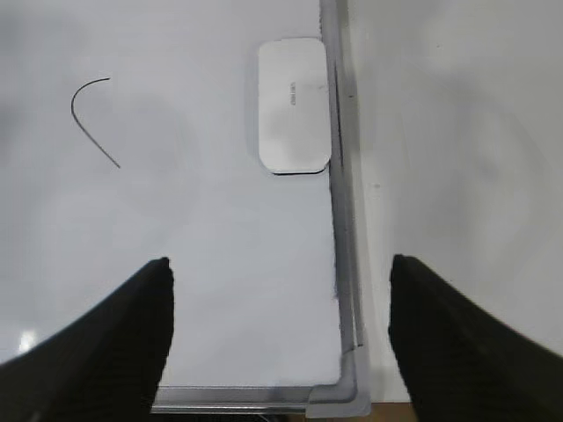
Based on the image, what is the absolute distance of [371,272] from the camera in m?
0.368

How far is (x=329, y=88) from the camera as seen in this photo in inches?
15.23

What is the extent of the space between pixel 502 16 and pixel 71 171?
0.451 meters

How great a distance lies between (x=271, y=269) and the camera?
367 millimetres

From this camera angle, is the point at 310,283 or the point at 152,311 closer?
the point at 152,311

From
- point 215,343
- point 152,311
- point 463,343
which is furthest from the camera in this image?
point 215,343

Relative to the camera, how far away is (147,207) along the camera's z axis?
1.278 ft

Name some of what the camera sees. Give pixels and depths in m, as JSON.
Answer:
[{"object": "eraser", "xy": [293, 105], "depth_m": 0.376}]

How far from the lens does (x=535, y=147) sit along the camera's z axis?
15.66 inches

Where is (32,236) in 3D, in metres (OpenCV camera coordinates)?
(-0.221, 0.037, 0.385)

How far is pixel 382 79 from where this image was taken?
425mm

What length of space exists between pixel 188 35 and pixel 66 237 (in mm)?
230

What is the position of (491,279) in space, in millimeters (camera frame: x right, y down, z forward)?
(173, 70, 363)

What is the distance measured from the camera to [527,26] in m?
0.438

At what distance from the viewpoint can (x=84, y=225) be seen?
386mm

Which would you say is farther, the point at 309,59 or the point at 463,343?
the point at 309,59

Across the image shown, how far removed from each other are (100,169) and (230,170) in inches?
4.77

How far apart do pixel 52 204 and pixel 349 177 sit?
271mm
